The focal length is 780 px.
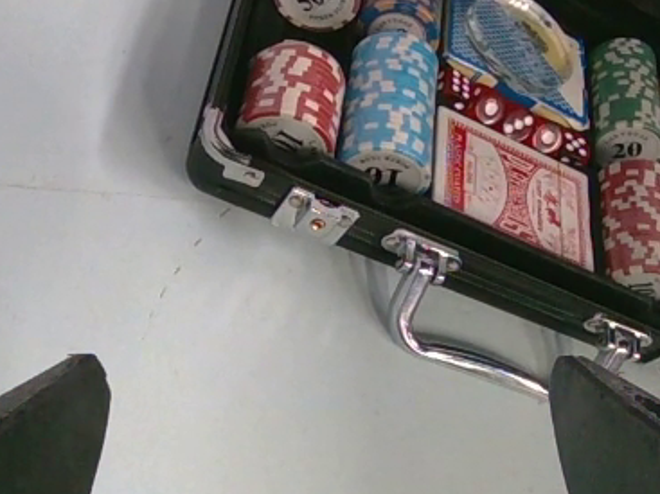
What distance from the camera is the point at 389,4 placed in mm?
353

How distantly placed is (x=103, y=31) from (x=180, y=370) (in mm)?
149

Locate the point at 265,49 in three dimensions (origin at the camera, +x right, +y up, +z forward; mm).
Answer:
(-28, 85, 337)

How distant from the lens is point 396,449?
0.974 ft

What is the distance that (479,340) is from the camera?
34.2 centimetres

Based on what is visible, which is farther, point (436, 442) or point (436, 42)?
point (436, 42)

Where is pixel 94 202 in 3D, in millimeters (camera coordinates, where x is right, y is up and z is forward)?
(-87, 16, 286)

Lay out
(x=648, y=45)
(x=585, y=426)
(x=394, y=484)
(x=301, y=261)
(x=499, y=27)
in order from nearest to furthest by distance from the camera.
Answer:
(x=585, y=426) → (x=394, y=484) → (x=301, y=261) → (x=499, y=27) → (x=648, y=45)

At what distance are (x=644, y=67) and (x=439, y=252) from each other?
0.202 meters

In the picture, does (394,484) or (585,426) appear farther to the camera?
(394,484)

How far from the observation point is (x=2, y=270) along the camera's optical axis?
25.9 cm

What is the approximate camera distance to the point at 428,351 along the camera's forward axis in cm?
31.8

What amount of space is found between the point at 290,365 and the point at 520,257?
4.23 inches

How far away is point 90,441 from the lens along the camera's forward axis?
0.452 feet

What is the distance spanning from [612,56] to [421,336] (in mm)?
214

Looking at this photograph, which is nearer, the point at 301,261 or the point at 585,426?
the point at 585,426

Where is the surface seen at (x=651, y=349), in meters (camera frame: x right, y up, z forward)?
(0.148, -0.047, 0.352)

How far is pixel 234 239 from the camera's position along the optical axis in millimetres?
307

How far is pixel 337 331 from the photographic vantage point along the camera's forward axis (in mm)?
309

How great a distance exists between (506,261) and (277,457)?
0.415 ft

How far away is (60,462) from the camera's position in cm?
12.2

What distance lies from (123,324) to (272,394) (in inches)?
2.34

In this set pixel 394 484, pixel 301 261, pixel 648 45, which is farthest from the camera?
pixel 648 45
